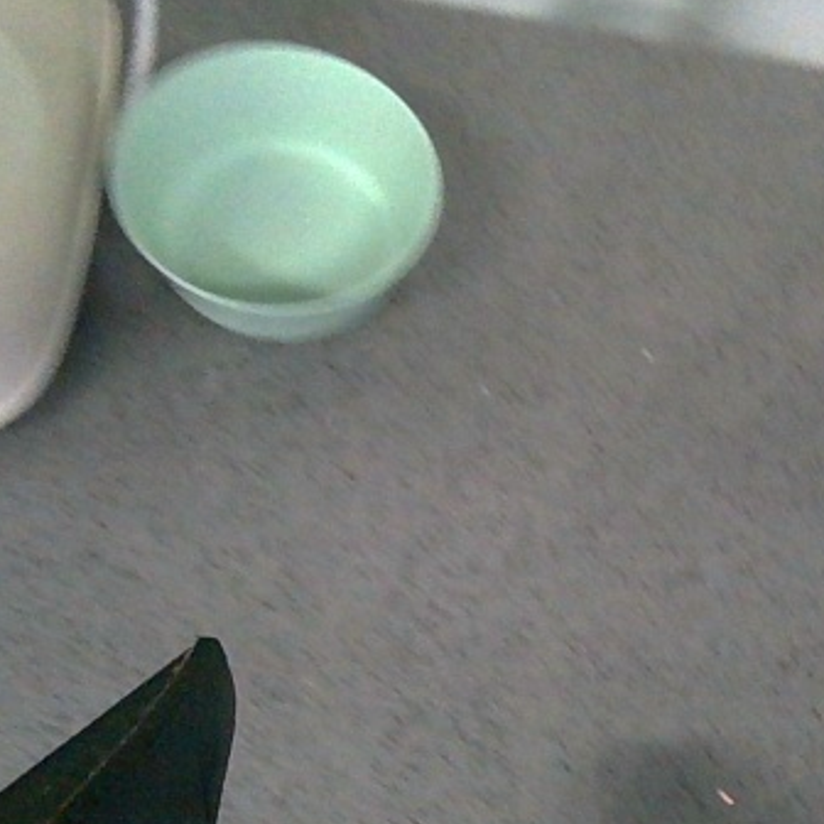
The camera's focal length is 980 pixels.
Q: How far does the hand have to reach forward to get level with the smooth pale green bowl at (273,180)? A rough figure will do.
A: 33 centimeters from the fingertips.
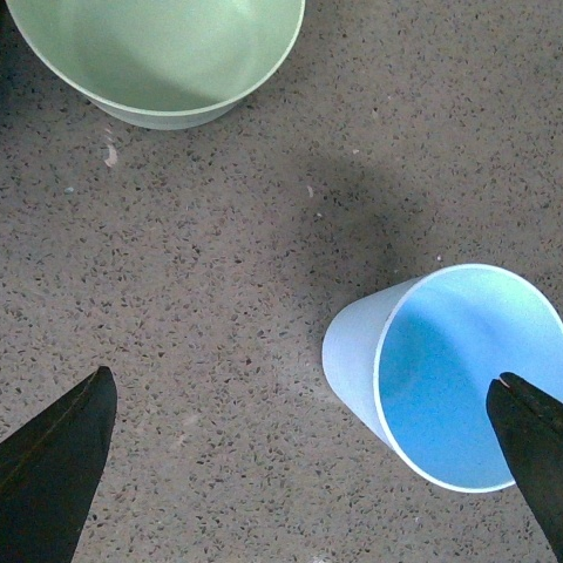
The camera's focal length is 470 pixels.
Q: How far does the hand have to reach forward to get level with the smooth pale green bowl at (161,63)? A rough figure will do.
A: 17 centimeters from the fingertips.
